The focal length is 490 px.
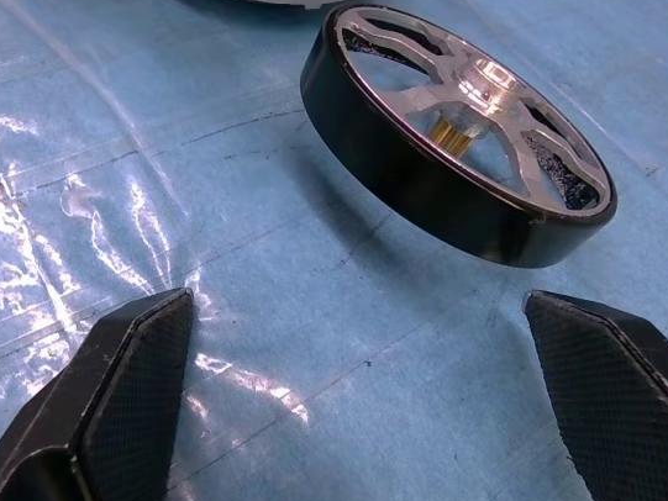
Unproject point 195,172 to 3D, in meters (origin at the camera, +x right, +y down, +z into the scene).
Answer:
(-0.036, -0.020, 0.126)

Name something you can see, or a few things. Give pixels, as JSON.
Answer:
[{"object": "rotor", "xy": [458, 151]}]

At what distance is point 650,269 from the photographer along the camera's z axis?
0.486 ft

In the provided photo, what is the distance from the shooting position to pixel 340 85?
0.337ft

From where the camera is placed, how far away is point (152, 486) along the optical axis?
7.4 cm

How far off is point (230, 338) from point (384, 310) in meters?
0.037

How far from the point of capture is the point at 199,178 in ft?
0.412

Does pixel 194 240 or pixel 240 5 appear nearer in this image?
pixel 194 240

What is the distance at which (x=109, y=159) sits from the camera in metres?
0.122

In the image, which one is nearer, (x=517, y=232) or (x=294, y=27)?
(x=517, y=232)

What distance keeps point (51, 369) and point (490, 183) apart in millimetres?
91

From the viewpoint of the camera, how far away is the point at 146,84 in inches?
5.54

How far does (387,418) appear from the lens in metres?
0.102

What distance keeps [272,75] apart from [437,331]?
9.5cm

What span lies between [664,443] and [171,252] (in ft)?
0.316

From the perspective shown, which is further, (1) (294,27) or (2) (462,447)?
(1) (294,27)

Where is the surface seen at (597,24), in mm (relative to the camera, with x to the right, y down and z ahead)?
(122, -106, 235)

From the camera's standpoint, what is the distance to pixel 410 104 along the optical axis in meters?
0.106
